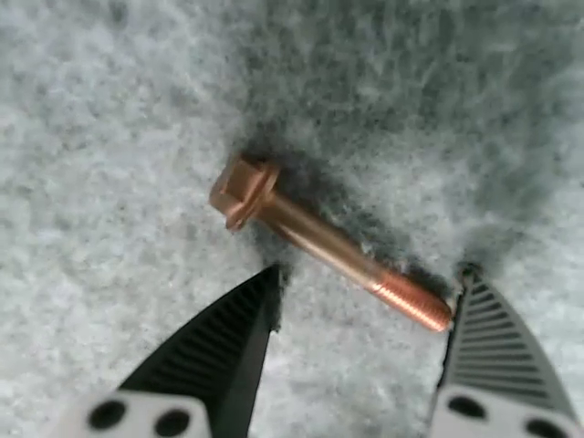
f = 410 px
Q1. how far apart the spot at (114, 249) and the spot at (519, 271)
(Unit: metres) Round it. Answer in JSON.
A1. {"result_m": 0.14}

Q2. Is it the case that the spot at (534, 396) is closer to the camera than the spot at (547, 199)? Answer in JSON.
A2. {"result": true}

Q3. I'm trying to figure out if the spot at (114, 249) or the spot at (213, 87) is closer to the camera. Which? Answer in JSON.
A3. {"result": "spot at (213, 87)"}

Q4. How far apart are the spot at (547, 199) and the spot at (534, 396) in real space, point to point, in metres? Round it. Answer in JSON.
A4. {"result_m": 0.07}

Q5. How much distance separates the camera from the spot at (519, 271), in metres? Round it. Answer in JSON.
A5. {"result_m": 0.13}

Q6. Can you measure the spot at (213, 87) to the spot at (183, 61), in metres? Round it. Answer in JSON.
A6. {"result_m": 0.01}

